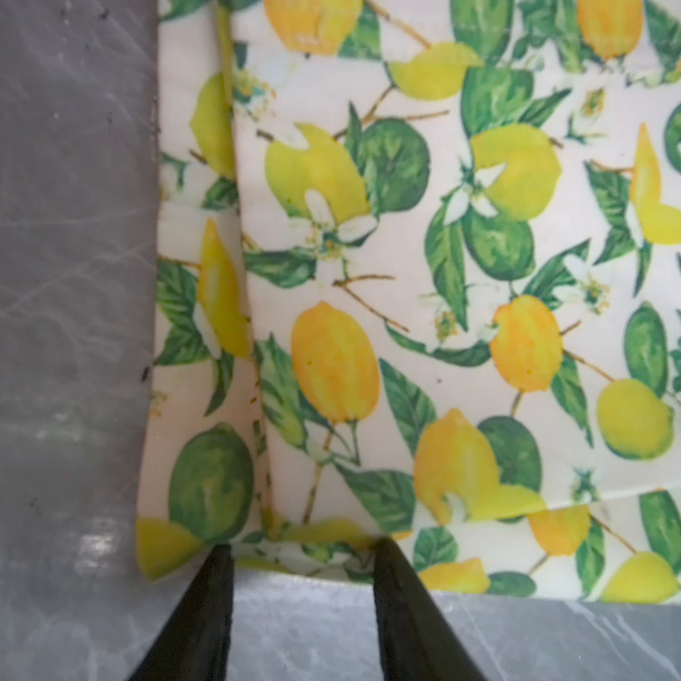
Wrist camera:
The Euclidean distance from the gripper fingertips to the lemon skirt seen at (546,302) is 8.9 cm.
